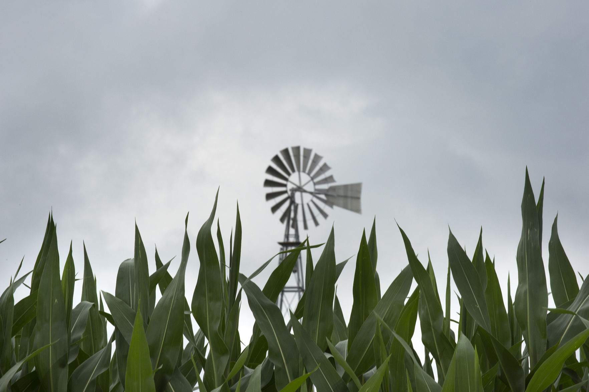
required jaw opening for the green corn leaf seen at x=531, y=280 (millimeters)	74
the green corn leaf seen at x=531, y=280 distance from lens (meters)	1.637
